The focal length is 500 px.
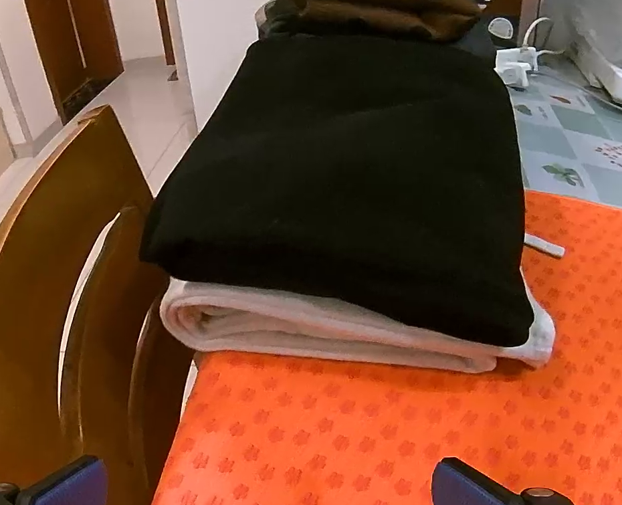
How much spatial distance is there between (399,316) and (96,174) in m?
0.329

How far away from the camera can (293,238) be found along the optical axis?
0.291 m

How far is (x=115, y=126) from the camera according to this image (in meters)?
0.490

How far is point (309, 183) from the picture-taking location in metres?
0.307

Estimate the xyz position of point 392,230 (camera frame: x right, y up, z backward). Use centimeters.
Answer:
(4.8, 1.4, -29.9)

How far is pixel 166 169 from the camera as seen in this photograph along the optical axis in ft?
6.895

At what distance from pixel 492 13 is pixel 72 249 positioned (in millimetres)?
865

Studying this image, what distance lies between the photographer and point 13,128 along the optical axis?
2.289m

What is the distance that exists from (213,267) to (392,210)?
0.117m

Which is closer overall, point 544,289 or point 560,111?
point 544,289

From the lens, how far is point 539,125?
28.03 inches

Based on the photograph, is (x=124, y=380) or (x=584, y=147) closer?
(x=124, y=380)

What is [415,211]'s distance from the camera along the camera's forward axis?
0.308 metres

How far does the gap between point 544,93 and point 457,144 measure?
1.999 feet

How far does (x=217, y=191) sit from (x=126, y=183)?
0.815 ft

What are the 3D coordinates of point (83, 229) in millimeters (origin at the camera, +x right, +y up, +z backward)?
(-214, 27, -445)

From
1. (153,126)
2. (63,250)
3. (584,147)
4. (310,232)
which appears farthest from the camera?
(153,126)

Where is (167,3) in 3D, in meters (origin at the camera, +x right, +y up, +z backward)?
(-0.347, 0.654, -1.141)

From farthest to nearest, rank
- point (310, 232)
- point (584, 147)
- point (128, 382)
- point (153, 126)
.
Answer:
point (153, 126), point (584, 147), point (128, 382), point (310, 232)

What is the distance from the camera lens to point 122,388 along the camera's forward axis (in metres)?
0.439

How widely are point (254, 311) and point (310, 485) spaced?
4.68 inches

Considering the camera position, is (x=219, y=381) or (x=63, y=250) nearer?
(x=219, y=381)

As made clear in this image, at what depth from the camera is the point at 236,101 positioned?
398 millimetres
